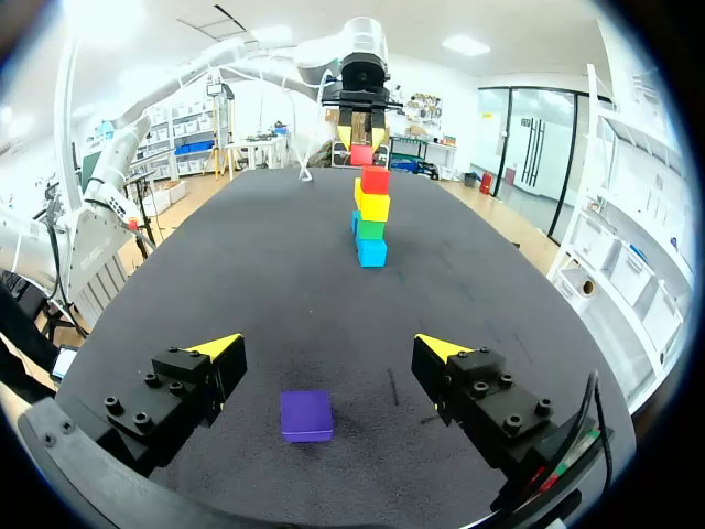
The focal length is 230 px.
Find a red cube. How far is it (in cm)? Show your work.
Pixel: (376, 176)
Edge pixels: (361, 180), (389, 180)
Apparent size = 389 - 361 = 28 px
True size ≈ 3.3 cm
Distance = focal length * true size / apparent size = 230 * 3.3 / 28 = 27.1 cm
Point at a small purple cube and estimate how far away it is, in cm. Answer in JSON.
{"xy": [306, 418], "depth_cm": 11.1}
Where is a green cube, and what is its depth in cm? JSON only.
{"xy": [368, 230], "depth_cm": 28.9}
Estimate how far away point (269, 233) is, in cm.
36.6
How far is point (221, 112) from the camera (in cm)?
334.0
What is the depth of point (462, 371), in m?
0.06
